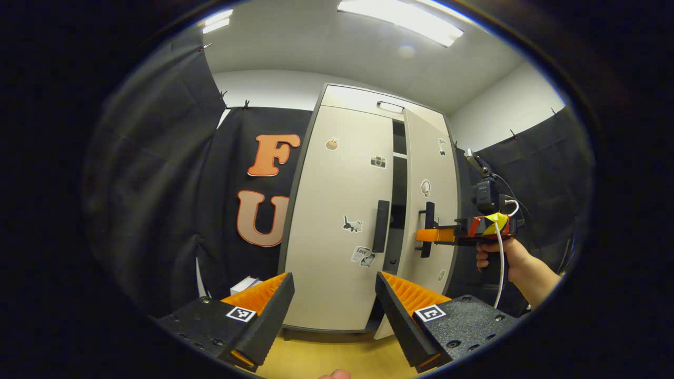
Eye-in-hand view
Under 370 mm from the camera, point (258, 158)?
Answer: No.
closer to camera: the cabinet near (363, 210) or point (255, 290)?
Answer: point (255, 290)
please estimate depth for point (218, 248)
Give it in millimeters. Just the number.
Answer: 736
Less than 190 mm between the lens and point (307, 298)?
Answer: No.
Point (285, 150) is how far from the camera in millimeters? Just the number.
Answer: 908
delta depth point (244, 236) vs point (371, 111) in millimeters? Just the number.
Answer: 261
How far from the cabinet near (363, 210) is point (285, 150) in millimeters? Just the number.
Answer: 679
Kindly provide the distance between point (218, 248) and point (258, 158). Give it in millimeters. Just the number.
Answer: 634
